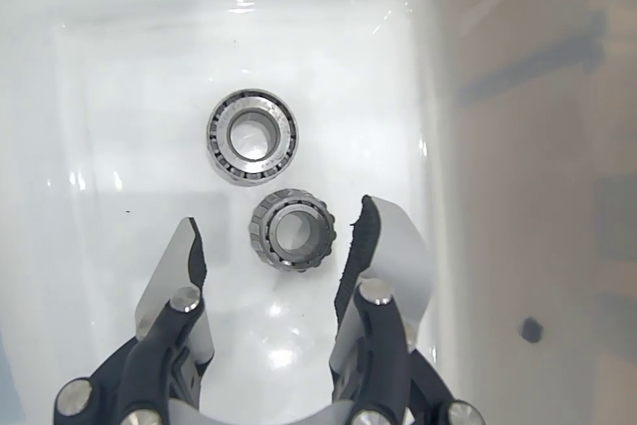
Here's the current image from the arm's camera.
the smaller steel roller bearing at (291, 230) width (real) - 0.038 meters
depth at the smaller steel roller bearing at (291, 230) - 0.145 meters
the larger steel tapered roller bearing at (251, 135) range from camera - 0.137 meters
